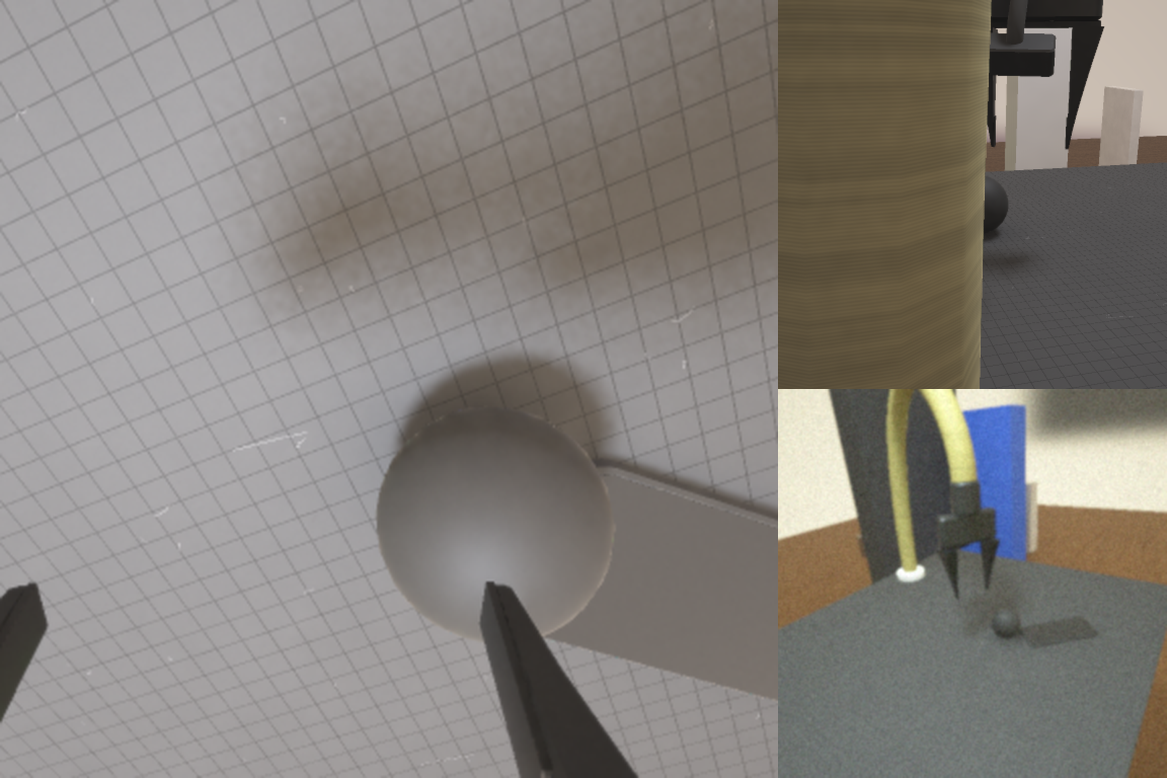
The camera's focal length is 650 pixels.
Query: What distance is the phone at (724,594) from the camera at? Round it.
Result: The phone at (724,594) sits 25 cm from the camera.
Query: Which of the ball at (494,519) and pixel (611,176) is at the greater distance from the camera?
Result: Given the ball at (494,519) and pixel (611,176), the farther one from the lens is pixel (611,176).
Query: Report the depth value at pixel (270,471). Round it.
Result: Along the camera's viewing axis, pixel (270,471) is 22 cm out.
